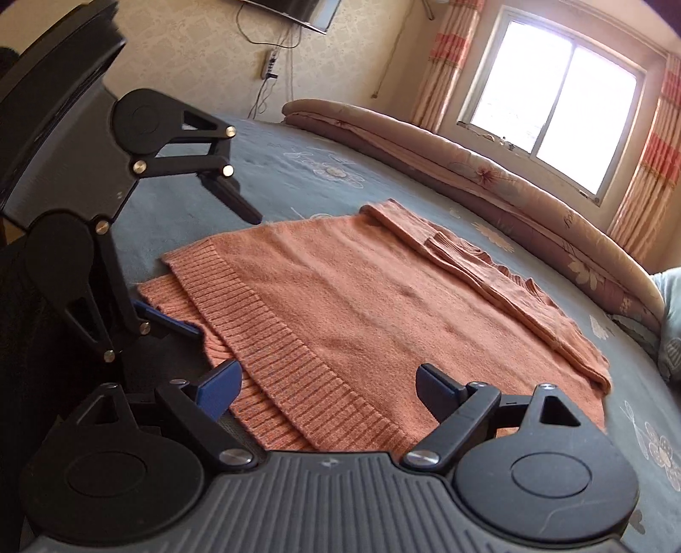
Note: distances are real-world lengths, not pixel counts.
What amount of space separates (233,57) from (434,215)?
1552 mm

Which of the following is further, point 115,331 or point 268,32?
point 268,32

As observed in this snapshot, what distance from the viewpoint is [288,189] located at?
0.590 m

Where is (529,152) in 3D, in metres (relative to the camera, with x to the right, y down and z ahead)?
(1.656, -1.154, 2.053)

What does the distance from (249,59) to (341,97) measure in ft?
2.986

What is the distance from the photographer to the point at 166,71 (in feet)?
3.953

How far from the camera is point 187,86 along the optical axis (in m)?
1.351

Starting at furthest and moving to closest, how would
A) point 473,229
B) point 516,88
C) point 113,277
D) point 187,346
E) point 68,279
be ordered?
point 516,88, point 473,229, point 187,346, point 113,277, point 68,279

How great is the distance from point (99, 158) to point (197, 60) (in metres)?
1.775

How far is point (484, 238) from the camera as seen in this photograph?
0.788m

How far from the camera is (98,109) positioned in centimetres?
10.7

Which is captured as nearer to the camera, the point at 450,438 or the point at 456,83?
the point at 450,438

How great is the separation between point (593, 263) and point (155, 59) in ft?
6.914

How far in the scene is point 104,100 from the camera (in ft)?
0.355

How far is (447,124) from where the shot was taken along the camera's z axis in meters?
2.362

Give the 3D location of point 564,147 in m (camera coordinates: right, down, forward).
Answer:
(1.908, -1.174, 1.842)

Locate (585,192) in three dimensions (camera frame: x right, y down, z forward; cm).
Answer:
(201.4, -78.6, 178.9)

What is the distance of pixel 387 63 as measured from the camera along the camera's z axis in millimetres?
2213

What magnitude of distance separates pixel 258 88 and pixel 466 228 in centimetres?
162.3

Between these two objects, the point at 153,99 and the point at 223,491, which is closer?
the point at 223,491

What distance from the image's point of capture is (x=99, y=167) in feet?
0.393

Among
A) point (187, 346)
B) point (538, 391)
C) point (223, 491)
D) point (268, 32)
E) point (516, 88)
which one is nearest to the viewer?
point (223, 491)

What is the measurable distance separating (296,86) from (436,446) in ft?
7.582
